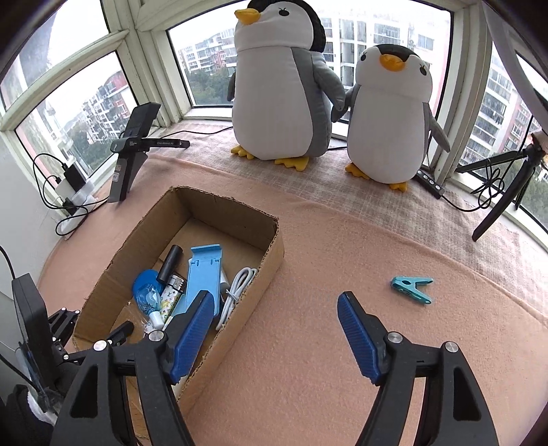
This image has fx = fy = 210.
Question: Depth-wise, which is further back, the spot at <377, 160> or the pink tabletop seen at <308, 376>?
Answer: spot at <377, 160>

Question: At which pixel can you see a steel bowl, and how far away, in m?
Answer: Not found.

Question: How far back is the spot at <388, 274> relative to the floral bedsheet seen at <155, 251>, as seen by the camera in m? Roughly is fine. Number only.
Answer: No floral bedsheet in this image.

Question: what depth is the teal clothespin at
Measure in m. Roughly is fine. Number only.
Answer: 0.19

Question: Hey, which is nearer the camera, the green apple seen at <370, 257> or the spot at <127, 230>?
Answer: No green apple visible.

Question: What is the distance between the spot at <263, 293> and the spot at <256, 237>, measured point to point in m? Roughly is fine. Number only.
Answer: 0.06

